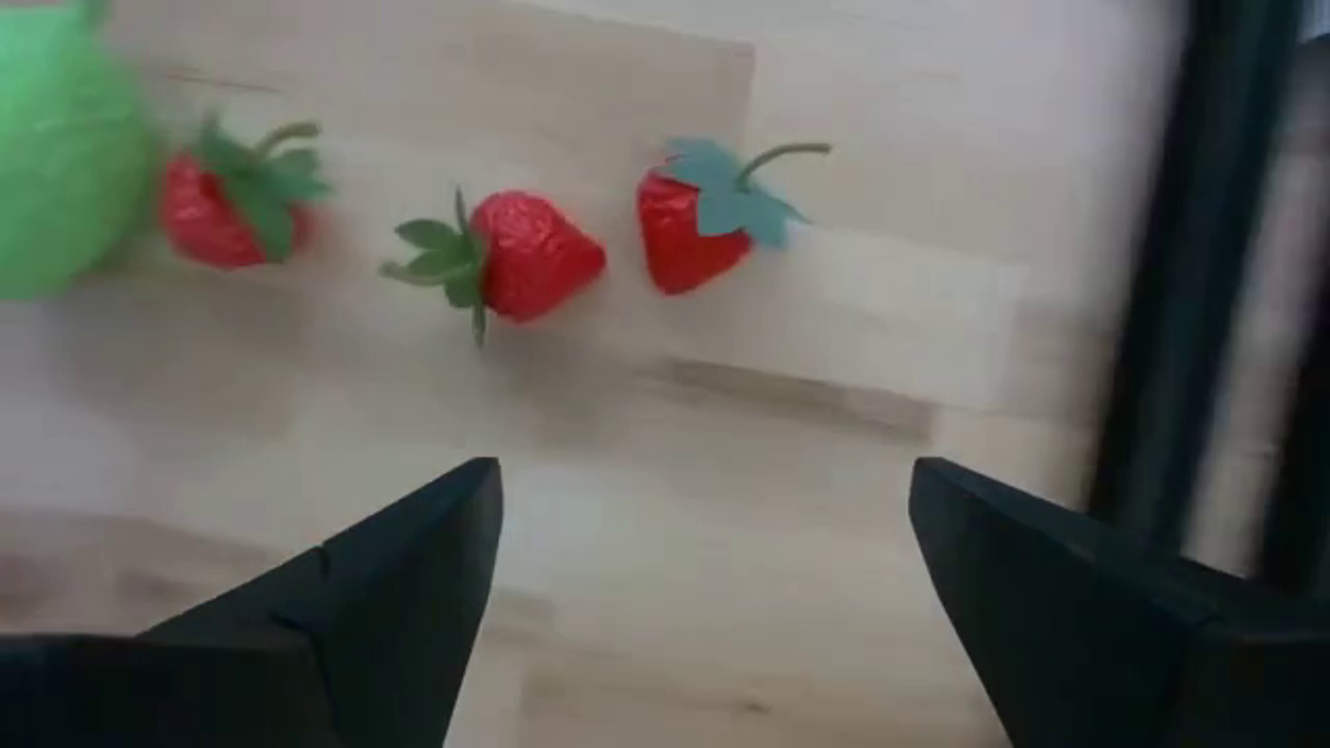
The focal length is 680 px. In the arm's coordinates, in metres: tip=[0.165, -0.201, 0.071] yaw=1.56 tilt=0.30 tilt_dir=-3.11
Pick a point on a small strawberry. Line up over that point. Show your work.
Small strawberry: at (709, 210)
Spot straight below the gripper: (703, 421)
Gap right in the picture ≈ -0.001 m
Gap up in the picture ≈ 0.053 m
Picture right, in the arm's axes = (cos(yaw), sin(yaw)) = (cos(1.56), sin(1.56)) = (0.011, 1.000)
Picture up, in the arm's axes = (-sin(yaw), cos(yaw)) = (-1.000, 0.011)
Move = gap right * picture right + gap up * picture up = -0.001 * (0.011, 1.000) + 0.053 * (-1.000, 0.011) = (-0.053, 0.000) m
New position = tip + move = (0.165, -0.201) + (-0.053, 0.000) = (0.112, -0.201) m
Distance to move = sqrt((-0.053)^2 + 0.000^2) = 0.053 m
Already lined up (within 0.02 m)? 0.053 >= 0.02, so no
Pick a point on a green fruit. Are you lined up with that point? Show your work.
Green fruit: at (75, 131)
Spot straight below the gripper: (703, 421)
Gap right in the picture ≈ -0.144 m
Gap up in the picture ≈ 0.070 m
Picture right, in the arm's axes = (cos(yaw), sin(yaw)) = (cos(1.56), sin(1.56)) = (0.011, 1.000)
Picture up, in the arm's axes = (-sin(yaw), cos(yaw)) = (-1.000, 0.011)
Move = gap right * picture right + gap up * picture up = -0.144 * (0.011, 1.000) + 0.070 * (-1.000, 0.011) = (-0.072, -0.143) m
New position = tip + move = (0.165, -0.201) + (-0.072, -0.143) = (0.093, -0.344) m
Distance to move = sqrt((-0.072)^2 + (-0.143)^2) = 0.160 m
Lined up (within 0.02 m)? 0.160 >= 0.02, so no
